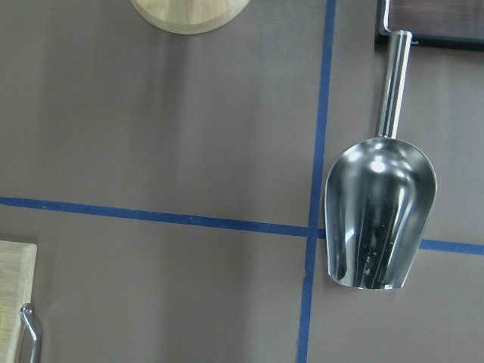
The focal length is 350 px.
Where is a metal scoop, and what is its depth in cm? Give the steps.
Location: (382, 181)
Opposite edges: (347, 149), (435, 176)
Size in pixels = √((435 - 347)² + (176 - 149)²) = 92 px
True size ≈ 7.9 cm
Distance = focal length · true size / size in pixels = 350 · 7.9 / 92 = 30.1 cm
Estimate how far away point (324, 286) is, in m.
0.353
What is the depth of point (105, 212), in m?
0.376
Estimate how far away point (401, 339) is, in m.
0.343
